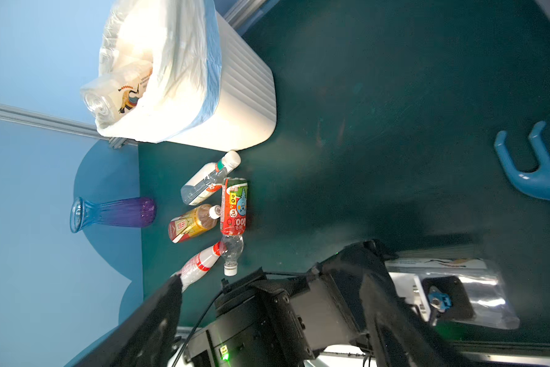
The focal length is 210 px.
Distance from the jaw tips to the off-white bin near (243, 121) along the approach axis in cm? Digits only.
33.9
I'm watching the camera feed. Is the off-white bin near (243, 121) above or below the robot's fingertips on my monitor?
Above
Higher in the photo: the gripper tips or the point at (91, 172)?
The point at (91, 172)
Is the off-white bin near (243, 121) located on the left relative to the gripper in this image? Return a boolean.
True
